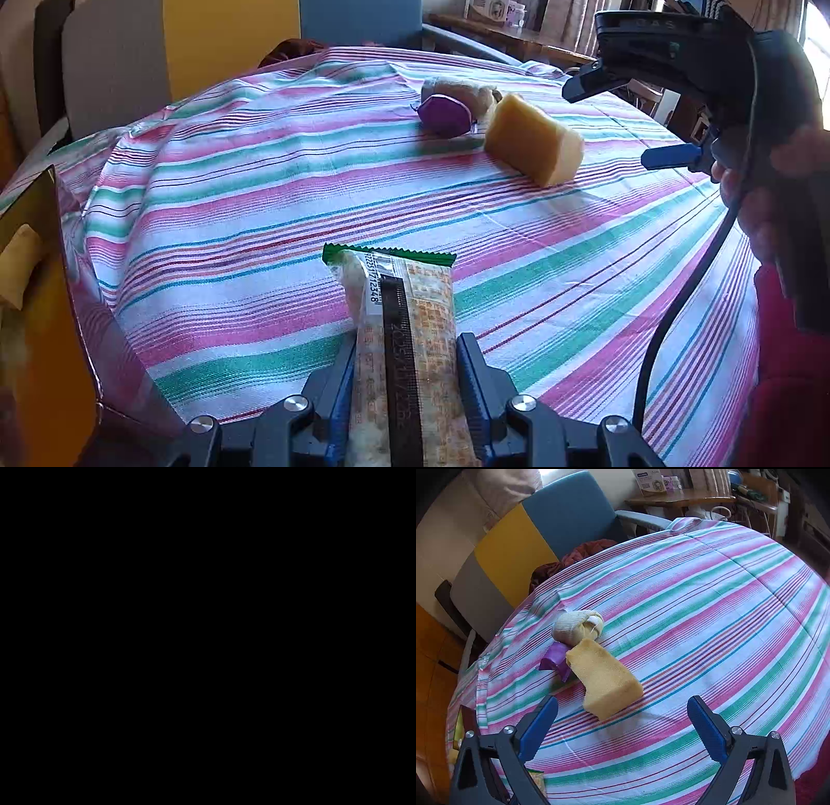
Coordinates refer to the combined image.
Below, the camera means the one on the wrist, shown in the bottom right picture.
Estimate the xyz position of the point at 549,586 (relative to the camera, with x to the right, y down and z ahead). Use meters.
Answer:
(-0.175, -0.152, 0.332)

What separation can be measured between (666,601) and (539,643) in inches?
9.32

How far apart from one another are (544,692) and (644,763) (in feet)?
0.569

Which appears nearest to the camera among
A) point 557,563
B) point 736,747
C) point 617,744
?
point 736,747

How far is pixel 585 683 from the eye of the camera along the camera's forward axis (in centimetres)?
14.5

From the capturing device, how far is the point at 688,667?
167 mm

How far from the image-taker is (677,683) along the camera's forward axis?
16.3 cm

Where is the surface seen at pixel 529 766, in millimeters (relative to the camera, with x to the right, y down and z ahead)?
(-143, 180, 164)

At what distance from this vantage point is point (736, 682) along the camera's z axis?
5.40 inches

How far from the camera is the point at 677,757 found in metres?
0.124

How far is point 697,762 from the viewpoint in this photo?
11.4 cm

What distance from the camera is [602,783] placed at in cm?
13.1

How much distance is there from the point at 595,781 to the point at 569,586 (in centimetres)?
34.8

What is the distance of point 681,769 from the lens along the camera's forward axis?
116mm

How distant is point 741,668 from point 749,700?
3.8 cm

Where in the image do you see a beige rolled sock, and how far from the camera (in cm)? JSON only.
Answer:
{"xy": [576, 626], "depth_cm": 19.7}

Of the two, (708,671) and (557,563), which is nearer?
(708,671)

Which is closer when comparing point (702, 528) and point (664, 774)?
point (664, 774)

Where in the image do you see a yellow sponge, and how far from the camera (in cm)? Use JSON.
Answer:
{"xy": [605, 676], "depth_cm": 14.7}
